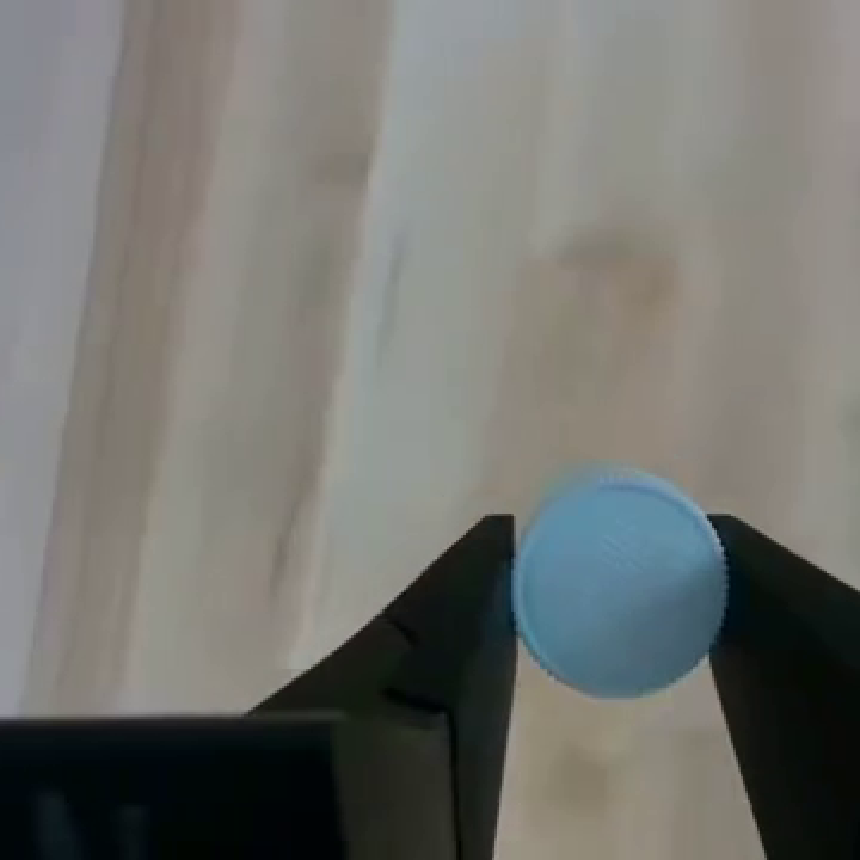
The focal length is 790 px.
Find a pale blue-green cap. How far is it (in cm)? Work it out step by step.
Position in the image: (617, 581)
Opposite edges: (619, 467), (619, 698)
Size in the image = 698 − 467 = 231 px
Real size ≈ 2.7 cm
Distance from the camera = focal length × real size / size in the image = 790 × 2.7 / 231 = 9.2 cm
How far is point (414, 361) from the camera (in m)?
0.214
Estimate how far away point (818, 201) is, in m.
0.220
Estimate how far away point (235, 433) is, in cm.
21.1
